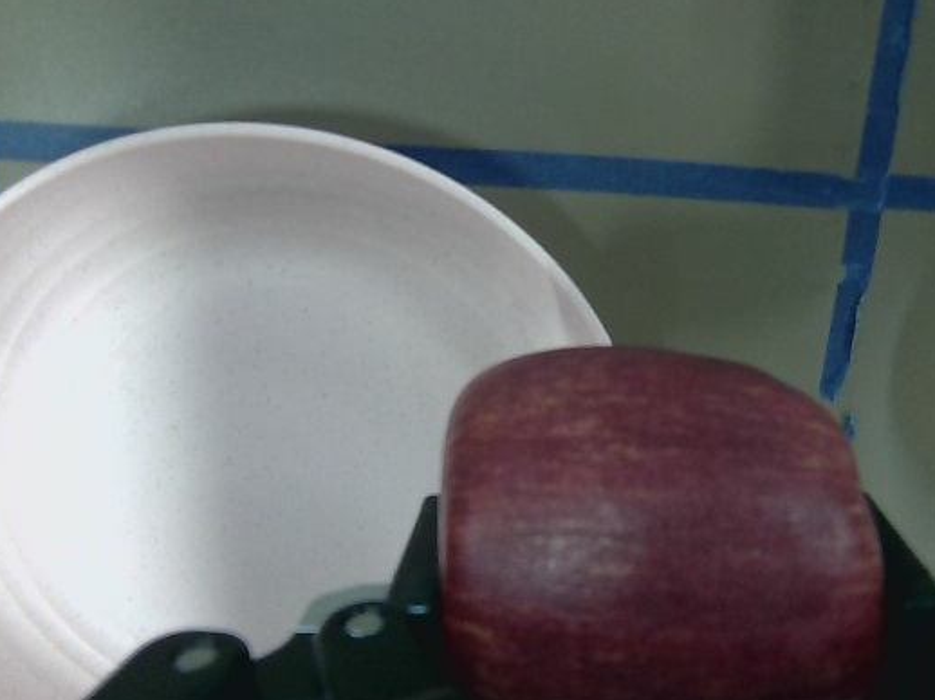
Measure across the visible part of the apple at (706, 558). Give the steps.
Real span ~ 6.6 cm
Edges: (441, 558), (879, 558)
Span in the image = 879 - 441 = 438 px
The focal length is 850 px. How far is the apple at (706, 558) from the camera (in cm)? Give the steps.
Distance from the camera = focal length * real span / span in the image = 850 * 6.6 / 438 = 12.8 cm
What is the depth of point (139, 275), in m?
0.218
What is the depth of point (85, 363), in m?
0.223
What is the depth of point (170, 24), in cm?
21.0
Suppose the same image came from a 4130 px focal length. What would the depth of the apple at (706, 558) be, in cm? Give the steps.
Distance from the camera = focal length * real span / span in the image = 4130 * 6.6 / 438 = 62.2 cm
